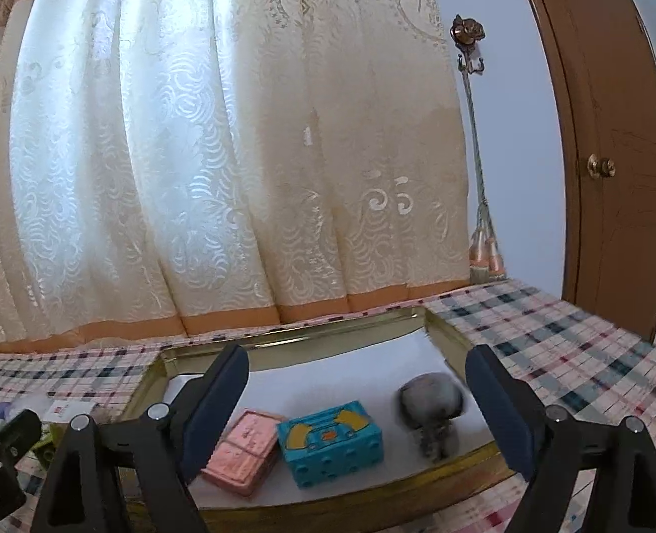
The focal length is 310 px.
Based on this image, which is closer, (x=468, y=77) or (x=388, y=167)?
(x=388, y=167)

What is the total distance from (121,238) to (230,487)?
351 millimetres

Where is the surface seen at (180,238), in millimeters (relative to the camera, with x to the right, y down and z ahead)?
(-201, -37, 384)

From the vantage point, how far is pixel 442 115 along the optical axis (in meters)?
0.375

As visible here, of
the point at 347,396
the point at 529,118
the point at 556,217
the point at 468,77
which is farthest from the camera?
the point at 556,217

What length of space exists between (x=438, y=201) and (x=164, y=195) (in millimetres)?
382

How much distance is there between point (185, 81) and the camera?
12.31 inches

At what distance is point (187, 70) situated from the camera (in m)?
0.309

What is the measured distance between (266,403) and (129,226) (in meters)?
0.297

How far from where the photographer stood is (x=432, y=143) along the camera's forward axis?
387 mm

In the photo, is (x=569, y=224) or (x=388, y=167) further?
(x=569, y=224)

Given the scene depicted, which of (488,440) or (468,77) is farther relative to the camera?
(468,77)

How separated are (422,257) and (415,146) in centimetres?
16.3

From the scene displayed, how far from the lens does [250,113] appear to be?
363 millimetres

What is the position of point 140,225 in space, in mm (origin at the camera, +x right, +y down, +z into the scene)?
(-260, -55, 368)

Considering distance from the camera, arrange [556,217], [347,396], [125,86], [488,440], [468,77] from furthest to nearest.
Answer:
1. [556,217]
2. [468,77]
3. [125,86]
4. [347,396]
5. [488,440]

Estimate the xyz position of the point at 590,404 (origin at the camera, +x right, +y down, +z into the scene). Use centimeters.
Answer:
(22.0, 12.0, 17.1)

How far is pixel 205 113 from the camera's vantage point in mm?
333

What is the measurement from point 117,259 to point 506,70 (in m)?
0.755

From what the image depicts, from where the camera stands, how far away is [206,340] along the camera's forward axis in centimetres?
40.8

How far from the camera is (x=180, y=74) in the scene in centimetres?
30.9

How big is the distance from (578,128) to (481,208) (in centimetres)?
38.9

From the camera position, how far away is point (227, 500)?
6.17 inches
